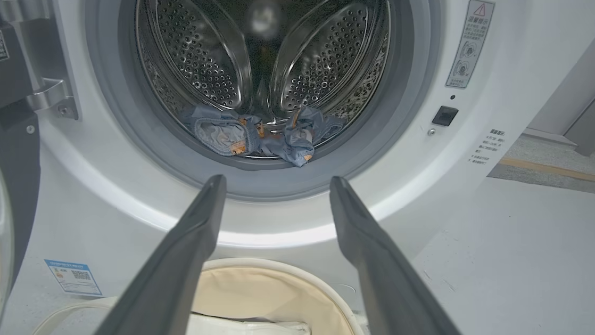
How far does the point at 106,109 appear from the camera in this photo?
25.9 cm

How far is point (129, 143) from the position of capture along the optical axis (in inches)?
11.31

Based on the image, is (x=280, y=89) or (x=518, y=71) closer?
(x=518, y=71)

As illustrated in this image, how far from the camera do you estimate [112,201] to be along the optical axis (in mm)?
319

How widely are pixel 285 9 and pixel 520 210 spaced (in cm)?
120.8

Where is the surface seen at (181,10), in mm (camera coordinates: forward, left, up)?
(492, 233, 316)

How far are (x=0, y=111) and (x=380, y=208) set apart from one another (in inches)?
16.46

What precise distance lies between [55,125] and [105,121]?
0.055 meters

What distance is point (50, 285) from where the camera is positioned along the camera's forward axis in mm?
438

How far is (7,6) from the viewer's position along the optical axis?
0.535 ft

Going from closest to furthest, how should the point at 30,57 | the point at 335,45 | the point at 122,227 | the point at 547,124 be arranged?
the point at 30,57, the point at 122,227, the point at 335,45, the point at 547,124

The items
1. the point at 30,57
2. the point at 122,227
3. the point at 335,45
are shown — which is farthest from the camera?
the point at 335,45

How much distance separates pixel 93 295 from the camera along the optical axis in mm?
464

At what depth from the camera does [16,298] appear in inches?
17.82

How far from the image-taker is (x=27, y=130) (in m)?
0.208

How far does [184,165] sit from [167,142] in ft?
0.114

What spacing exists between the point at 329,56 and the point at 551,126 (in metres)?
1.747

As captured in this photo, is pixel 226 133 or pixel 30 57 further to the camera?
pixel 226 133

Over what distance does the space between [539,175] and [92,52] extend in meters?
1.754

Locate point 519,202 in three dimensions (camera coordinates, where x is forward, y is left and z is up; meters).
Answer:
(1.126, -0.948, -0.150)

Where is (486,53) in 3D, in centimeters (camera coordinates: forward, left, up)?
(25.4, -18.8, 11.3)

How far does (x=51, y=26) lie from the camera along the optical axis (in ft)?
0.655

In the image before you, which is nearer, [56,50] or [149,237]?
[56,50]
